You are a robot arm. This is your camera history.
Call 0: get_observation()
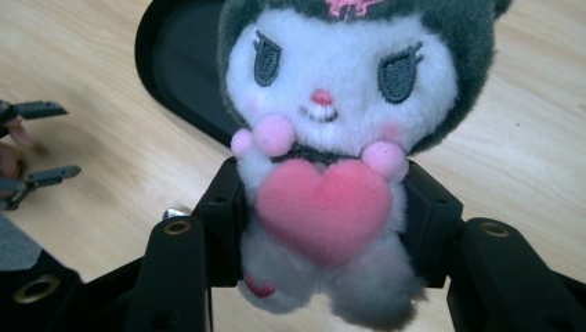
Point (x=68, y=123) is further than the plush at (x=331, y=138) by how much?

30.5cm.

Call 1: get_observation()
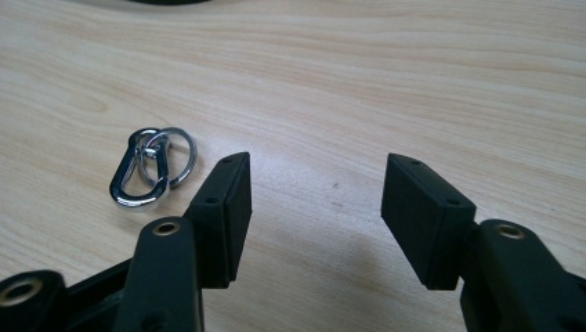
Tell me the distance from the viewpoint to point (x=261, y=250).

12.1cm.

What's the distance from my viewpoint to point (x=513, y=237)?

6.5cm.

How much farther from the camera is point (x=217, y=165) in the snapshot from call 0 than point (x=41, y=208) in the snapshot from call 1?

19.4cm.

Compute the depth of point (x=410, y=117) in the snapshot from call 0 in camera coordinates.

6.4cm.

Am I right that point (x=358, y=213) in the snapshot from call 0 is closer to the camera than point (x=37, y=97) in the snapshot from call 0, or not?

Yes.

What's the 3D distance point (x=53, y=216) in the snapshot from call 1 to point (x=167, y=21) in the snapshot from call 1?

14.5cm.

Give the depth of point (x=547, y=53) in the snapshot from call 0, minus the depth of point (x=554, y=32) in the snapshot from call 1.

9.2cm.

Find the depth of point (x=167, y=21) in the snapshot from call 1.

20.8cm.

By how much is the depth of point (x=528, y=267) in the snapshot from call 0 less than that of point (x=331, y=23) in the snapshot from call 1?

14.2cm.

